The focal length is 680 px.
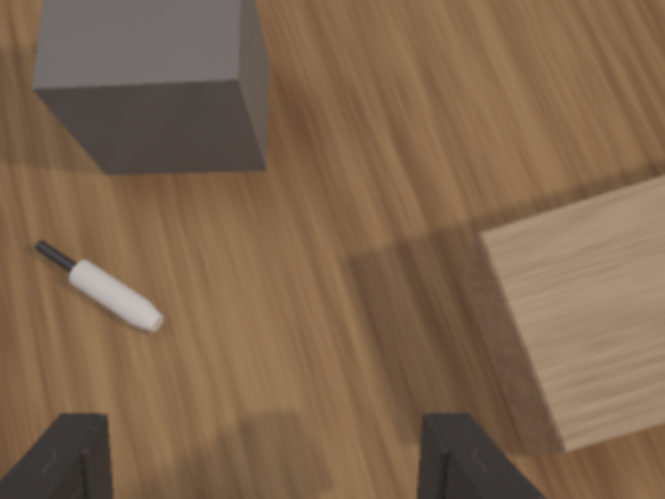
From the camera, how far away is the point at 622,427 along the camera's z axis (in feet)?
0.53

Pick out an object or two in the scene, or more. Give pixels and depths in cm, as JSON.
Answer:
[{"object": "plug", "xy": [106, 289], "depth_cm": 20.8}, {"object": "block", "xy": [157, 62], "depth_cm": 17.9}]

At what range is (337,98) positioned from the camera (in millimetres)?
236

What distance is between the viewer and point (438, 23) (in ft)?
0.80

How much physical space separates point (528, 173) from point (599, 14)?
62 millimetres

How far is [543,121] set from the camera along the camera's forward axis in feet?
0.75

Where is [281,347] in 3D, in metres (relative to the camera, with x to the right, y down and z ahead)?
(-0.016, 0.031, 0.209)

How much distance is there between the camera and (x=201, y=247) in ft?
0.72

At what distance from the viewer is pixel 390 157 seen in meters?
0.23

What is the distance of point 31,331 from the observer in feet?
0.70

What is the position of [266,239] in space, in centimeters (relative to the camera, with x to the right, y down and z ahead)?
(-2.2, -0.3, 22.0)

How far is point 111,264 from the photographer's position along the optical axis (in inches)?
8.66
